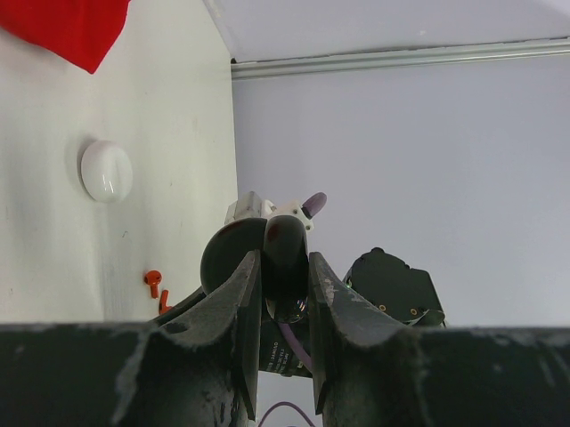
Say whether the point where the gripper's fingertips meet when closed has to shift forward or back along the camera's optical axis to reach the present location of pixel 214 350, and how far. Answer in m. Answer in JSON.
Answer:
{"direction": "back", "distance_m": 0.099}

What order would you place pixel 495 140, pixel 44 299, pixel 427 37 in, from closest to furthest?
pixel 44 299, pixel 427 37, pixel 495 140

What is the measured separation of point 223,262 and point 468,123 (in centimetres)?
86.5

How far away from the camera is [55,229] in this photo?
0.226 meters

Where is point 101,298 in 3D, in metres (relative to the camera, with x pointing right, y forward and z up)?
(-0.149, 0.272, -0.068)

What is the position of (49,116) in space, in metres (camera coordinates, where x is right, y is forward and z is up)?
(-0.159, 0.226, 0.063)

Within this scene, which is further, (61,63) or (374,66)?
(374,66)

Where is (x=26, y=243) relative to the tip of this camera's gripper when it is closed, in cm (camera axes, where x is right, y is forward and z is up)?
(-15.3, 5.3, 0.1)

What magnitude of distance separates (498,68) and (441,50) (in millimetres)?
150

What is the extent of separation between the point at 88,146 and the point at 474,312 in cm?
89.5

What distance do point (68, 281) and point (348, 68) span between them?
31.31 inches

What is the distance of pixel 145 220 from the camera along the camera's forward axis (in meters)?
0.353

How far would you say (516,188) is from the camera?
845mm

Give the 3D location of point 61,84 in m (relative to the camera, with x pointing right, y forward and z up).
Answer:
(-0.159, 0.238, 0.089)

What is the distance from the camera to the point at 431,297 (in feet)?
0.756

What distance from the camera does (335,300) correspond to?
9.3 cm

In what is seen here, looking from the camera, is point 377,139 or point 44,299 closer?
point 44,299

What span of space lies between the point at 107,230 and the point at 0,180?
103mm

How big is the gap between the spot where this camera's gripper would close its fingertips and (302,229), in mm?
15

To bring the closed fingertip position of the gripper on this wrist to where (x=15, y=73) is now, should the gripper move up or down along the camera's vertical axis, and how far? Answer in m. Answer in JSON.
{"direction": "up", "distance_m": 0.101}

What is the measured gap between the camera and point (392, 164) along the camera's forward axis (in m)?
0.860

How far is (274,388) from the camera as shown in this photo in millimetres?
881

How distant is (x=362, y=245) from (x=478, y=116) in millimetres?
426

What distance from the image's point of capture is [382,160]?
0.861 meters

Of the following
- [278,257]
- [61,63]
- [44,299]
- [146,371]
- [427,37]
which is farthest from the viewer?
[427,37]

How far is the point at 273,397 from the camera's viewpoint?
2.889 feet
